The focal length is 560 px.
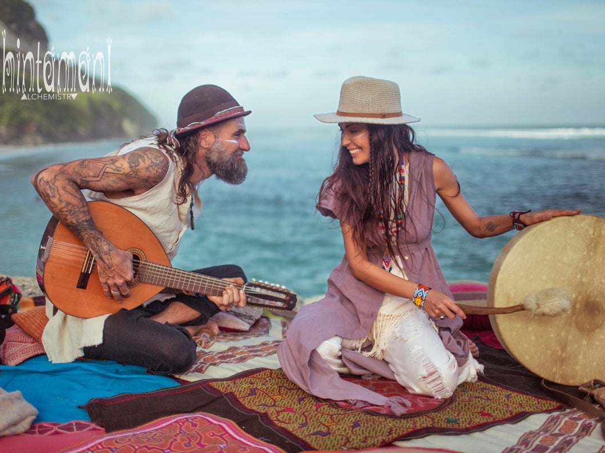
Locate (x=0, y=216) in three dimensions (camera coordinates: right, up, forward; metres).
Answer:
(-4.93, 0.17, 9.16)

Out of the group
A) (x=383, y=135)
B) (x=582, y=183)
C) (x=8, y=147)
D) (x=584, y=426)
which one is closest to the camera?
(x=584, y=426)

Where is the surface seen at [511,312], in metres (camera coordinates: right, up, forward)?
(1.03, -0.43, 2.79)

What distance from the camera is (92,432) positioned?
250 centimetres

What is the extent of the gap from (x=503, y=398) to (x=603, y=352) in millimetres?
541

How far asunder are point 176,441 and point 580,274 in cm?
208

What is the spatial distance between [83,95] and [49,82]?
295 cm

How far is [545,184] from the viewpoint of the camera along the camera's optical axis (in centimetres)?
1507

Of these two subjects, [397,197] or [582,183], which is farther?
[582,183]

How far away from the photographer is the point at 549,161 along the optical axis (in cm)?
1864

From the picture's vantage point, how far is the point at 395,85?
10.00 ft

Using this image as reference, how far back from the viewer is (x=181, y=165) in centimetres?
340

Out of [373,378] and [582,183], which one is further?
[582,183]

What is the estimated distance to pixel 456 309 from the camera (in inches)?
105

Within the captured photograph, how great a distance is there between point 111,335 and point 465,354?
1952 mm

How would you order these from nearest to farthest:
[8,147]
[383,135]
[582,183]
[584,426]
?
[584,426]
[383,135]
[8,147]
[582,183]

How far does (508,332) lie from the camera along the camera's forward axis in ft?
9.11

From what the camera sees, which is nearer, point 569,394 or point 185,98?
point 569,394

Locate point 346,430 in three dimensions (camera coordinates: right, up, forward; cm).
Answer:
(19, -90, 247)

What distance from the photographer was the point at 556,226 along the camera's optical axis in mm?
2797

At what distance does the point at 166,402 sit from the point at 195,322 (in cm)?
102

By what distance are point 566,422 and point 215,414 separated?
1.63 m

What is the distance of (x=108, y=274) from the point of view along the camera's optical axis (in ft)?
10.2
